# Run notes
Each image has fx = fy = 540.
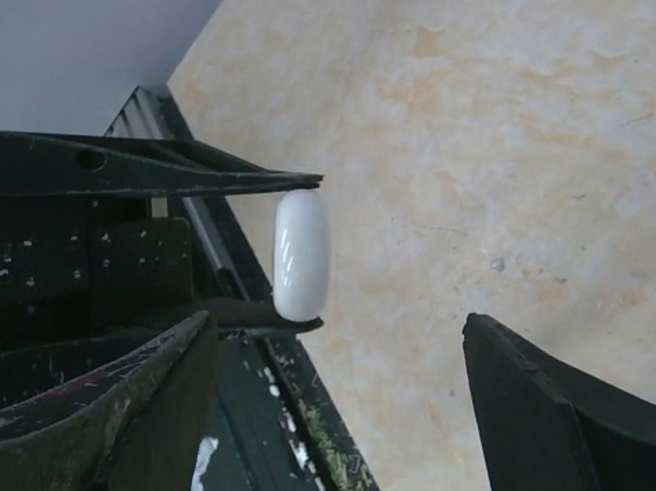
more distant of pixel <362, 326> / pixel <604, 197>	pixel <362, 326>
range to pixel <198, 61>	67.9 cm
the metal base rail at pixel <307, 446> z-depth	42.3 cm
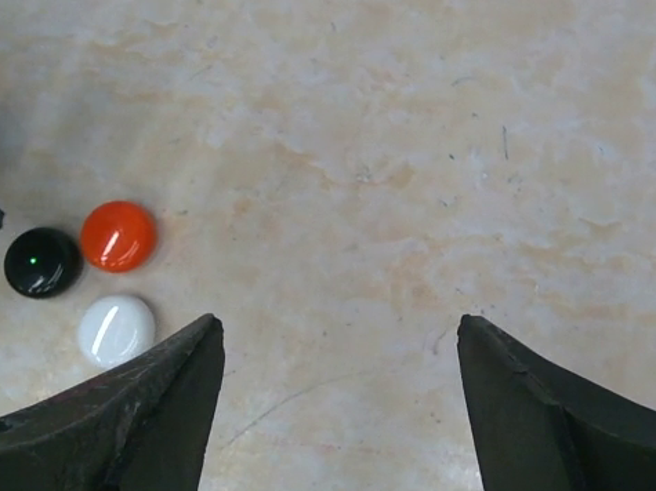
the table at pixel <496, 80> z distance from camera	38.2 cm
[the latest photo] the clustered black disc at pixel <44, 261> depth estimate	36.2 cm
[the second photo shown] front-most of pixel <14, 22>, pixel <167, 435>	pixel <167, 435>
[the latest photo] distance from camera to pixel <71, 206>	39.2 cm
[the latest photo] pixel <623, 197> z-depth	35.7 cm
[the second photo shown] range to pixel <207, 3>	41.5 cm
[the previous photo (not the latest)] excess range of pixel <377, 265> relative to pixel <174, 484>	30.6 cm
